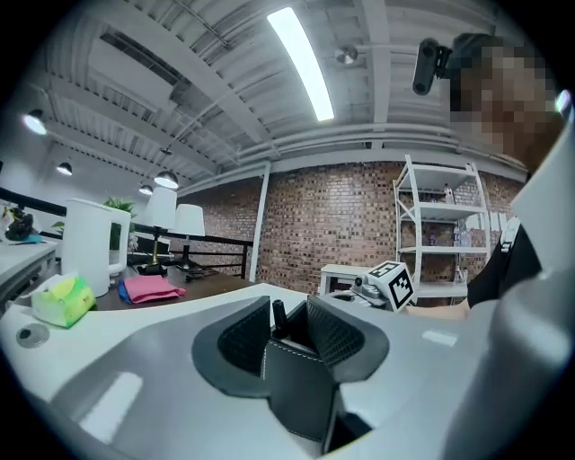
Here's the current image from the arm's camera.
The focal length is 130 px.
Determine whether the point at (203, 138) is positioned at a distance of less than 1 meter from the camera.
Nope.

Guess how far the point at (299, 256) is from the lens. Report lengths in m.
2.18

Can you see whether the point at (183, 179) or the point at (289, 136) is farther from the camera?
point at (183, 179)

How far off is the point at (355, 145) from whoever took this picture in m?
2.06

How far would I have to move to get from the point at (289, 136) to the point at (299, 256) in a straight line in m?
2.03

